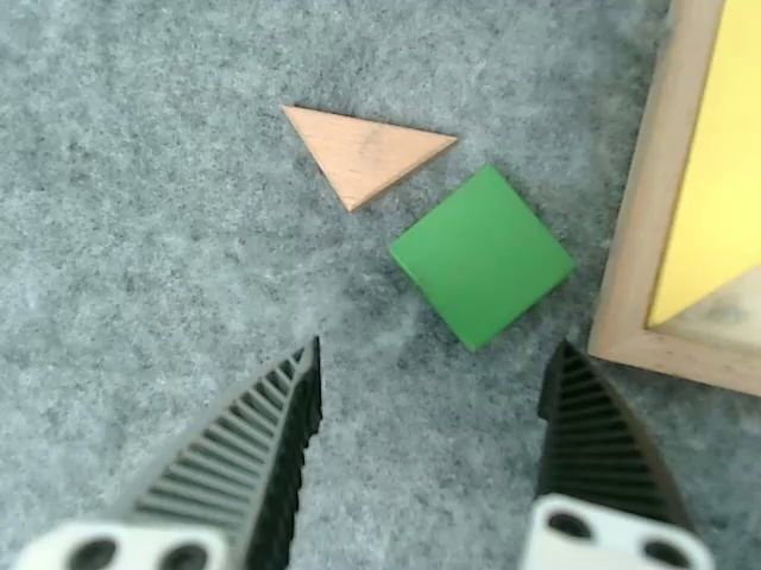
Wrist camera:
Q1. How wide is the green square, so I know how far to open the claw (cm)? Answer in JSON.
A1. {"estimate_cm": 3}

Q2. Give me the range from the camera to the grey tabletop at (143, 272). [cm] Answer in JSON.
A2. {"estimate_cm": 16}

